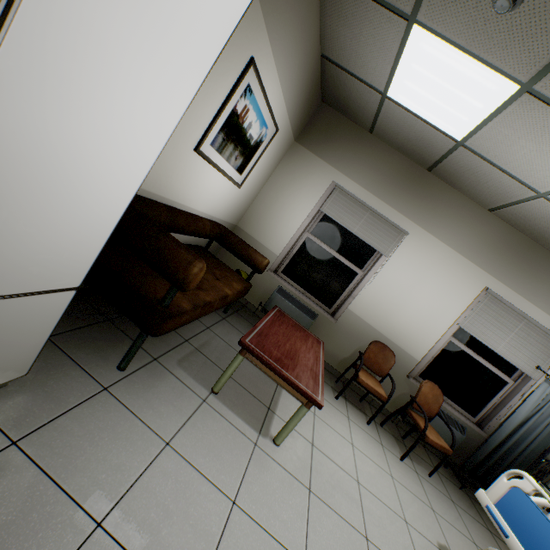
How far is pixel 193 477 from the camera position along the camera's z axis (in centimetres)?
154

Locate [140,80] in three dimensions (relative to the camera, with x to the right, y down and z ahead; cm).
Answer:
(-43, -62, 88)

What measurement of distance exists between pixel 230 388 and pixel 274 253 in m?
2.49

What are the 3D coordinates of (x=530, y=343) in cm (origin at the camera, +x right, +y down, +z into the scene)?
(360, 96, 387)

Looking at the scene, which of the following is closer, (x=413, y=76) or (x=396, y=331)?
(x=413, y=76)

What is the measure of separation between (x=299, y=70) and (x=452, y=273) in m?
3.39

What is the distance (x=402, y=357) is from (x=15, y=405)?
437 centimetres

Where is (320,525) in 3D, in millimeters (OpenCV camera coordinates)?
(294, 1632, 1792)

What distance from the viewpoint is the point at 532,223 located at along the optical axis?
11.3ft

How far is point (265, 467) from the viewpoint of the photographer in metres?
1.93

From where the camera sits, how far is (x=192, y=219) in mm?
2852

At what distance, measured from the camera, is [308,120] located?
4266 mm

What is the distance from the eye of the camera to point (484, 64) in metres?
2.11

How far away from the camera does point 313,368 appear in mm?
2561

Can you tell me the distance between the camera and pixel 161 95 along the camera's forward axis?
0.98 m

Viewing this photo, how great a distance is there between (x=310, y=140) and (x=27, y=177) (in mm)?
4131

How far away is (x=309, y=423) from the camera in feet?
9.07

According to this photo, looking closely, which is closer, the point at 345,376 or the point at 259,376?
the point at 259,376

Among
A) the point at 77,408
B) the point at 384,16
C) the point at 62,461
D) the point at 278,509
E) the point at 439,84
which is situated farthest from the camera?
the point at 439,84

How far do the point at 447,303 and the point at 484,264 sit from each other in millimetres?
748

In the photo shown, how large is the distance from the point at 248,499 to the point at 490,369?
4190 mm

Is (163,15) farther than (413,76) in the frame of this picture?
No

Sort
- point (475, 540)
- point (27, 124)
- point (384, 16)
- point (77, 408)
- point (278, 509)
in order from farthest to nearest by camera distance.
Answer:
point (475, 540)
point (384, 16)
point (278, 509)
point (77, 408)
point (27, 124)
